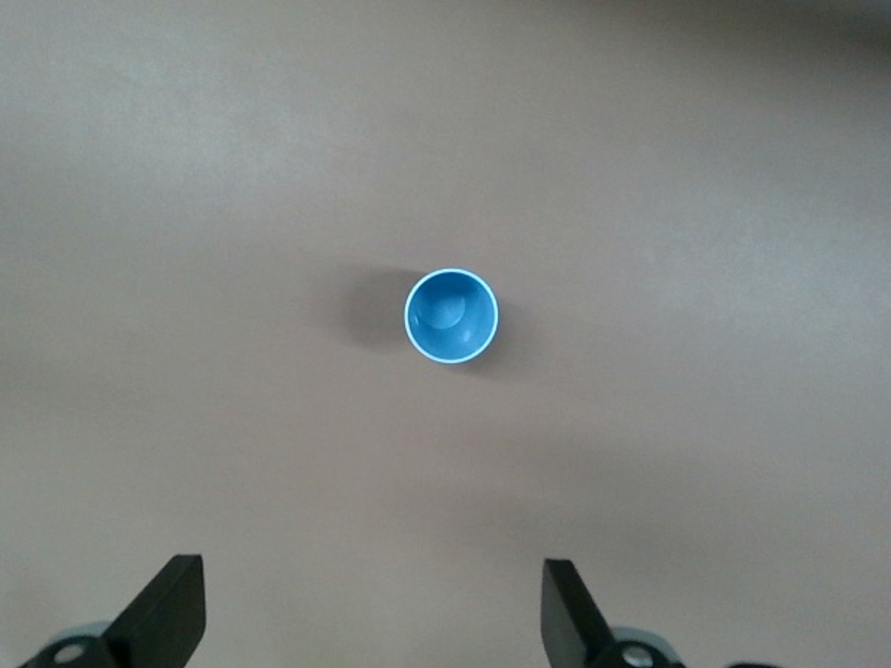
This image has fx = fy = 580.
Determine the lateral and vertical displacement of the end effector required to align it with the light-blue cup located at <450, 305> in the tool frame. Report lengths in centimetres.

right: 4.9 cm and up: 6.6 cm

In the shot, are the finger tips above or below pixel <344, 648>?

above

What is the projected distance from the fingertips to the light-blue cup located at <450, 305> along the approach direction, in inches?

16.8 in

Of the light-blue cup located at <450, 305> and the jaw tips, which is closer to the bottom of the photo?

the jaw tips

